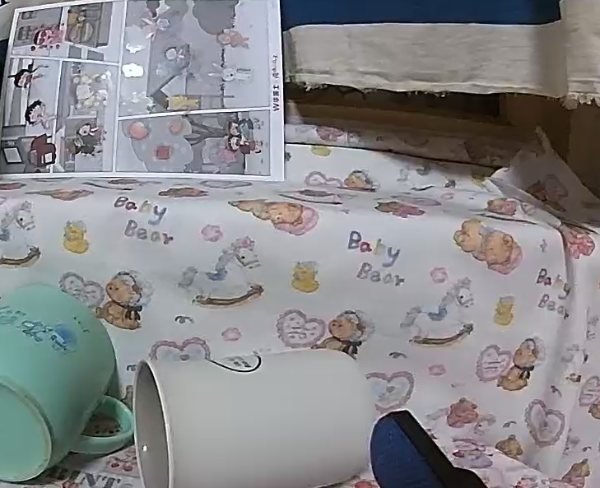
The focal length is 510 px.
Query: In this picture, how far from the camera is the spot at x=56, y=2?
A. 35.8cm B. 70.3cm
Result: A. 35.8cm
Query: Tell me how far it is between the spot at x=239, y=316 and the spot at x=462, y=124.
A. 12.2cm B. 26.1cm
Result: B. 26.1cm
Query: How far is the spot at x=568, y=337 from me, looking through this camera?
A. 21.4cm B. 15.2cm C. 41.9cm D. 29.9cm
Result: D. 29.9cm
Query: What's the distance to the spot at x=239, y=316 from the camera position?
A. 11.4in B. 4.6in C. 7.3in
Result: A. 11.4in
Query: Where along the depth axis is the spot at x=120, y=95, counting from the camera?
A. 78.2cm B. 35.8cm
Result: B. 35.8cm
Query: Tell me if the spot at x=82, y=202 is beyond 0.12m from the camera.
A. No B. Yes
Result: B. Yes
